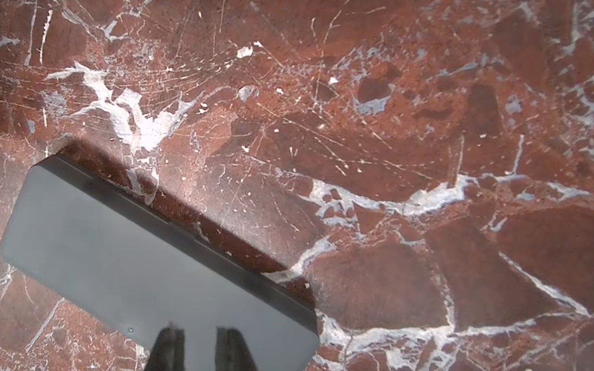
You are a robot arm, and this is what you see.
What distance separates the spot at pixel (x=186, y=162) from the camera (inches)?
8.9 inches

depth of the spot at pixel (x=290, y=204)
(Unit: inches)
9.4 inches

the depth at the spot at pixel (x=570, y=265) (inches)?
10.3 inches

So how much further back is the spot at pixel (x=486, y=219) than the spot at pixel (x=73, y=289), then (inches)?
1.4 inches

